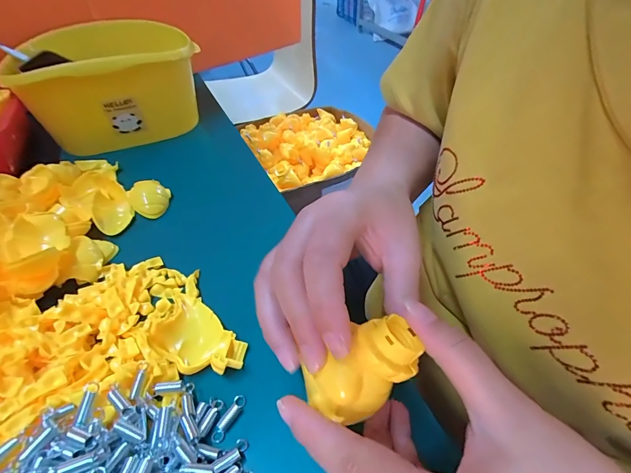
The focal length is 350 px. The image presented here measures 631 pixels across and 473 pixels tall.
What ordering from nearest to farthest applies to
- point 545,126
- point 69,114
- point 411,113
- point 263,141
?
point 545,126 < point 411,113 < point 69,114 < point 263,141

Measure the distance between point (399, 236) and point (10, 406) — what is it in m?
0.24

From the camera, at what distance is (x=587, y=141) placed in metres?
0.17

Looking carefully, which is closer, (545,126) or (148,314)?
(545,126)

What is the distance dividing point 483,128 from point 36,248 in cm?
34.1

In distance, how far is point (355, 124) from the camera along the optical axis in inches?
42.30

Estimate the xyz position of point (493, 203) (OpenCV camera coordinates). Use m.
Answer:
(0.109, -0.020, 0.211)

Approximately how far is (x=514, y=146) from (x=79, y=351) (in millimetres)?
301

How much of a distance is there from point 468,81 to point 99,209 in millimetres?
332

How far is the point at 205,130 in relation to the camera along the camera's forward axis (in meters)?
0.48

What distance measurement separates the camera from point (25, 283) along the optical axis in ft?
0.83

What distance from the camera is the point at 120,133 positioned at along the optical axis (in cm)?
42.6

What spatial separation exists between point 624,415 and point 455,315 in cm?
11.0

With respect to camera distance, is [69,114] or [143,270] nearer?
[143,270]

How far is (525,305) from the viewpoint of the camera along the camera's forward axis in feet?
0.68

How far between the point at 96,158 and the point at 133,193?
0.382 ft

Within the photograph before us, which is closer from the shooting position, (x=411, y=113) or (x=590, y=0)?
(x=590, y=0)

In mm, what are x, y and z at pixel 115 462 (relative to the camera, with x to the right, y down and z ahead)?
(-103, 116, 177)

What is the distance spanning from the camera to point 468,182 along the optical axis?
0.22 m

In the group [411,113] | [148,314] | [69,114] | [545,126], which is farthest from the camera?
[69,114]

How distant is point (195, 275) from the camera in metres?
0.29

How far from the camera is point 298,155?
3.067 ft

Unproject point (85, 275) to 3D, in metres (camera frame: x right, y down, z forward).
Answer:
(-0.190, 0.032, 0.287)
